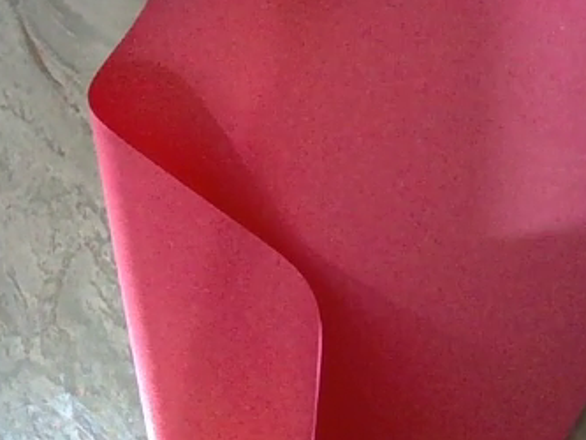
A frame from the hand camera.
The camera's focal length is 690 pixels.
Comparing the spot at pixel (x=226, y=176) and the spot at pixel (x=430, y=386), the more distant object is the spot at pixel (x=226, y=176).
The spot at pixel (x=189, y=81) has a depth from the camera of 11.7 cm.
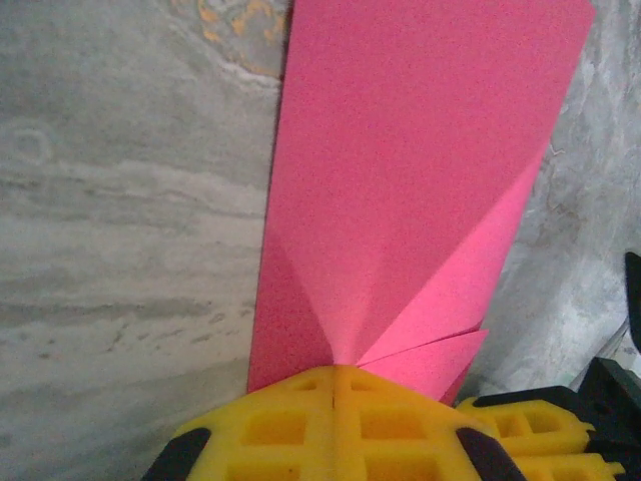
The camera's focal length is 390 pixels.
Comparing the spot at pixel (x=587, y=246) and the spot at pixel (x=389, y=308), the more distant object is the spot at pixel (x=587, y=246).
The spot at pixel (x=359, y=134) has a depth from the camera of 7.0 cm.
